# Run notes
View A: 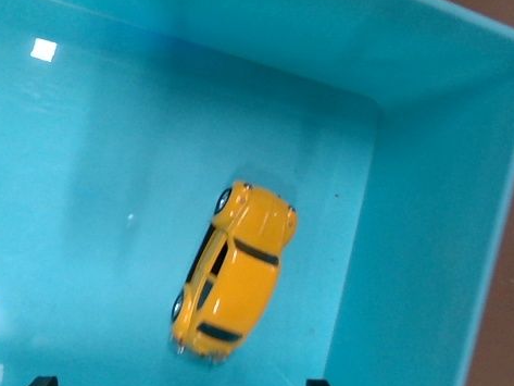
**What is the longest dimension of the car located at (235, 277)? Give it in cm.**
11.0 cm

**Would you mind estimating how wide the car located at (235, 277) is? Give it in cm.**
5.2 cm

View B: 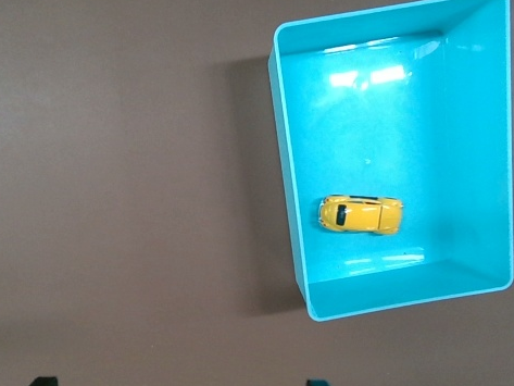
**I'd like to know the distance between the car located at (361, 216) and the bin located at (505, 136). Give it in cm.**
17.5 cm

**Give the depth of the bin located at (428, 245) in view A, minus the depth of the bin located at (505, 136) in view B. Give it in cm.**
-22.3 cm

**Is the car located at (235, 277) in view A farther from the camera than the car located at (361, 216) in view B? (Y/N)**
N

